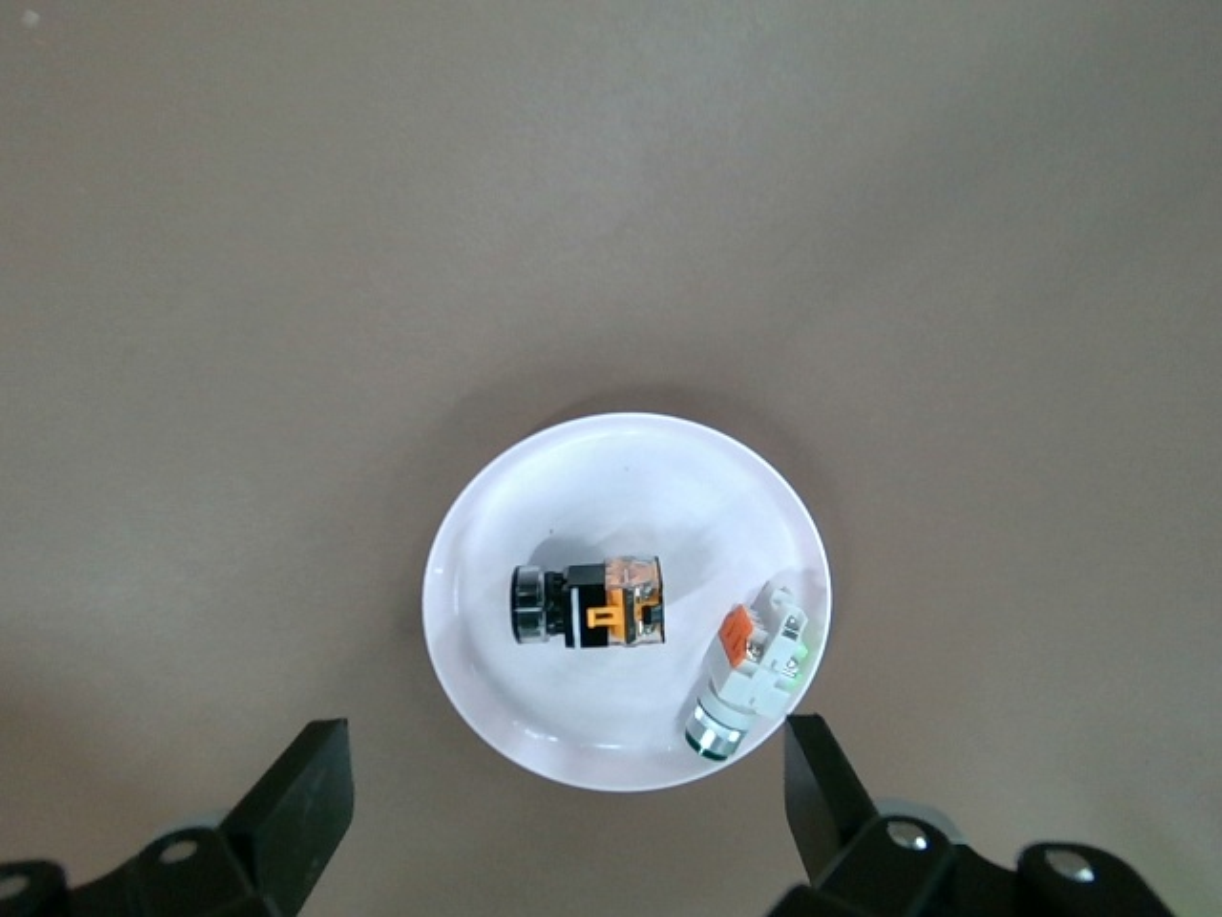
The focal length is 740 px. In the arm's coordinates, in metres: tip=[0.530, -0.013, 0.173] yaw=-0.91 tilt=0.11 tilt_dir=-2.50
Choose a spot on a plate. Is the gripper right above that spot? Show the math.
Plate: pixel (592, 488)
Where the gripper would land: (588, 505)
Gap right in the image: about 0.002 m
Gap up in the image: about 0.010 m
Image right, in the arm's axes = (cos(yaw), sin(yaw)) = (cos(-0.91), sin(-0.91)) = (0.614, -0.790)
Image up, in the arm's axes = (-sin(yaw), cos(yaw)) = (0.790, 0.614)
Move = gap right * image right + gap up * image up = 0.002 * (0.614, -0.790) + 0.010 * (0.790, 0.614) = (0.009, 0.005) m
Goal = tip + move = (0.530, -0.013) + (0.009, 0.005) = (0.539, -0.008) m
Distance to move = sqrt(0.009^2 + 0.005^2) = 0.010 m
Lined up (within 0.02 m)? 0.010 < 0.02, so yes
